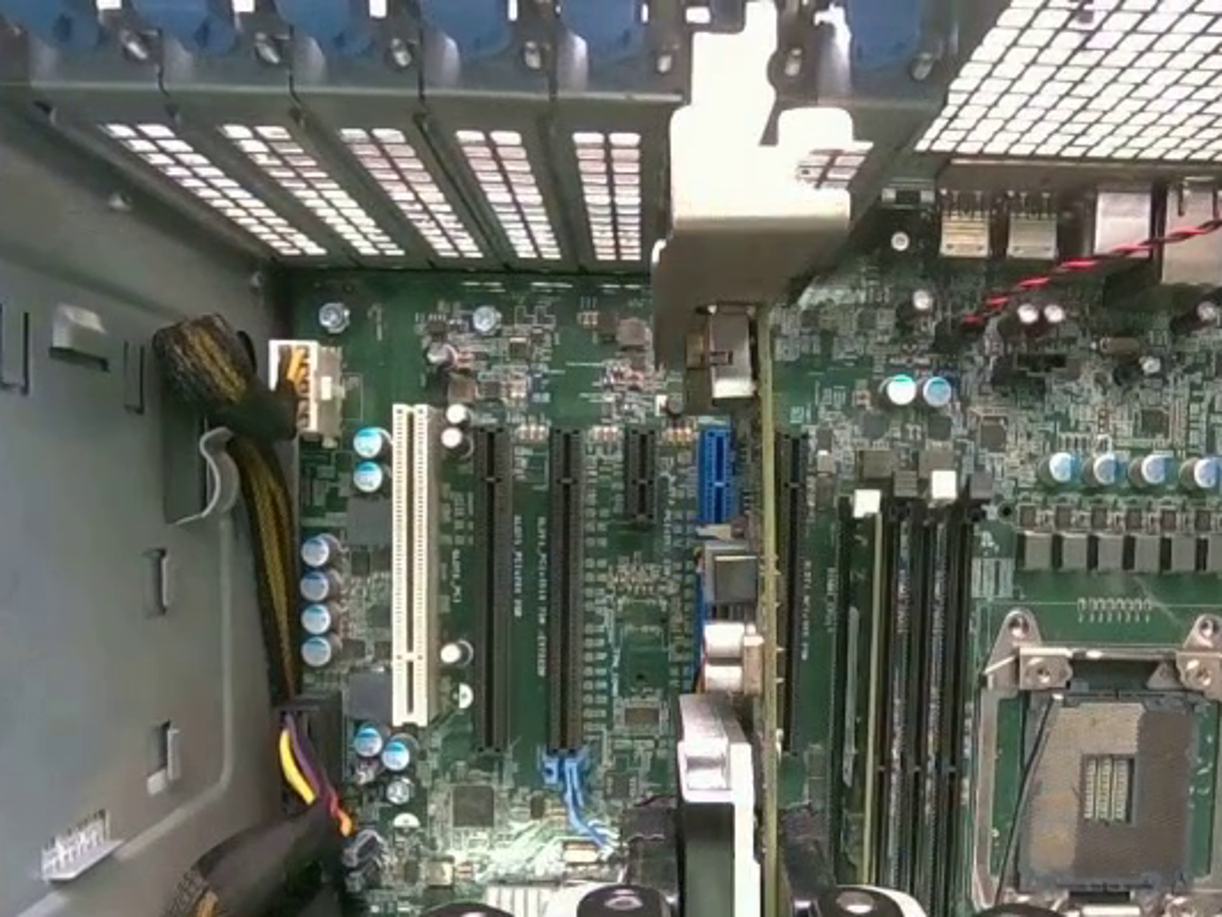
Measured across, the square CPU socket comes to 47mm.
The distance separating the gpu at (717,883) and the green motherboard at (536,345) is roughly 165mm.
